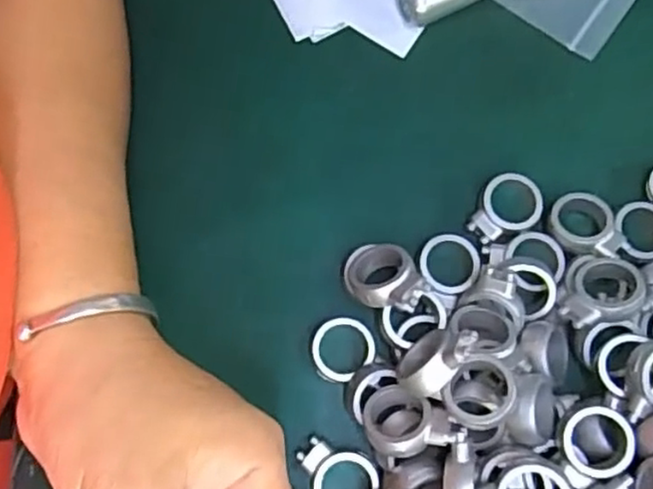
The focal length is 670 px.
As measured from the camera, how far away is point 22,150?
222 mm

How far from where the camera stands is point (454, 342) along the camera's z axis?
23.8cm

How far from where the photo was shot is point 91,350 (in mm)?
204

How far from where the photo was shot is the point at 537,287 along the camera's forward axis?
0.923 ft

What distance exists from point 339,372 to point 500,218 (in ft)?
0.312

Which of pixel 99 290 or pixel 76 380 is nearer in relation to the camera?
pixel 76 380

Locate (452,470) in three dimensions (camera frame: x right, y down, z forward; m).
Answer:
(0.045, 0.082, 0.244)

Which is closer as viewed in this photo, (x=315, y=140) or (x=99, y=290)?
(x=99, y=290)

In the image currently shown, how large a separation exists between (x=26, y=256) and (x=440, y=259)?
160mm

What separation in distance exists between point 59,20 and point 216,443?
0.160m

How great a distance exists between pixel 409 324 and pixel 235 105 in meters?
0.129

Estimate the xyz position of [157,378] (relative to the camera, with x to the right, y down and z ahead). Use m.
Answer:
(-0.052, 0.041, 0.204)

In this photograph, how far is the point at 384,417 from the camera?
10.27 inches

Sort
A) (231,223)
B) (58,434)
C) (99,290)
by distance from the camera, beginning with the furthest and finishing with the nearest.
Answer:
(231,223) → (99,290) → (58,434)

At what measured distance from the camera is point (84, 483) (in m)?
0.186

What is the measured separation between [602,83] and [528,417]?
0.165 meters

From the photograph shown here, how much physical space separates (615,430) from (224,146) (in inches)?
7.92

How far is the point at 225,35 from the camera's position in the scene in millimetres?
321

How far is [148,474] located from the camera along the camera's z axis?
0.617ft

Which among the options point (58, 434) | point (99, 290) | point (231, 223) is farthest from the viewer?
point (231, 223)

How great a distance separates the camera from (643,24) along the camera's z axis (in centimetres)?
32.5

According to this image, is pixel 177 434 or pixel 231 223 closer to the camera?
pixel 177 434

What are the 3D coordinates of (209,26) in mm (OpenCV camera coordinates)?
(-56, -105, 322)
